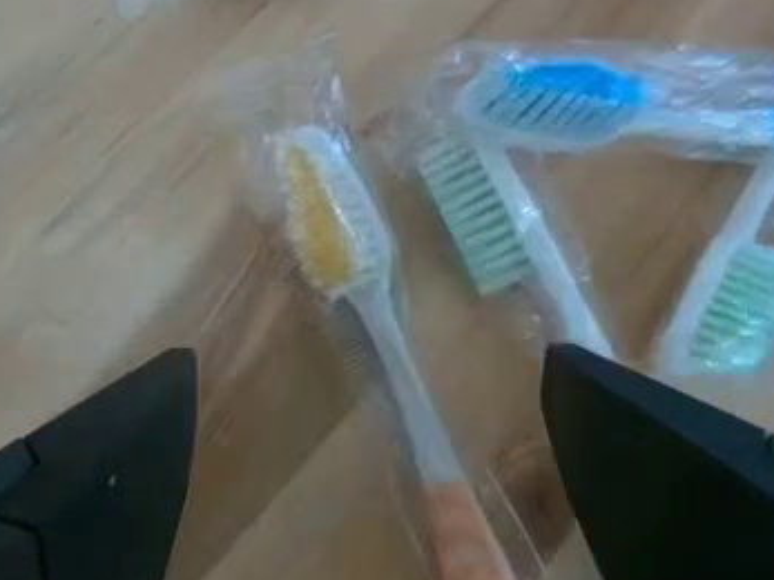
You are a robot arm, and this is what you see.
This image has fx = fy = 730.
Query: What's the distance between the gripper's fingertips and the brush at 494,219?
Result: 3.9 centimeters from the fingertips.
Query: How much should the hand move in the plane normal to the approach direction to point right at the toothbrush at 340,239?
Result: Shift it 0.5 centimeters to the left and 1.3 centimeters up.
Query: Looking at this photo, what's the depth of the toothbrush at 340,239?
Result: Depth: 12.7 centimeters.
